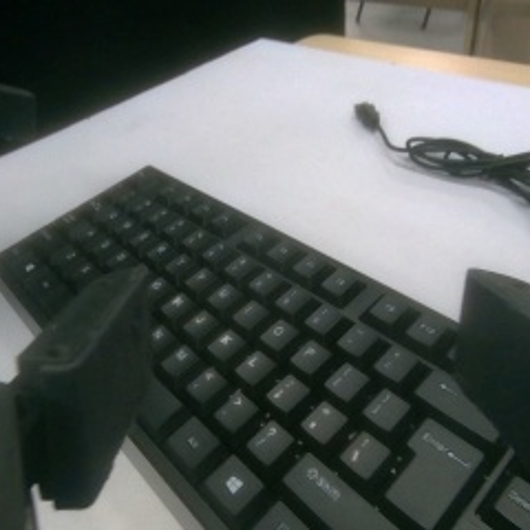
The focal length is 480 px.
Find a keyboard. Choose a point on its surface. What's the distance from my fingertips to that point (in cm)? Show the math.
Where the fingertips would meet: at (298, 293), depth ~ 11.2 cm
Keyboard: at (310, 427), depth ~ 17.7 cm
Forward = object depth - fingertip depth = 17.7 - 11.2 = 6.5 cm
Right of the fingertips ~ 1.0 cm
Down from the fingertips ~ 5.3 cm
Straight-line distance = sqrt(forward**2 + right**2 + down**2) = sqrt(6.5**2 + 1.0**2 + 5.3**2) = 8.4 cm
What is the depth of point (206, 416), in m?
0.192
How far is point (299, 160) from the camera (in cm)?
36.5
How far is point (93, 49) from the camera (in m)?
0.597
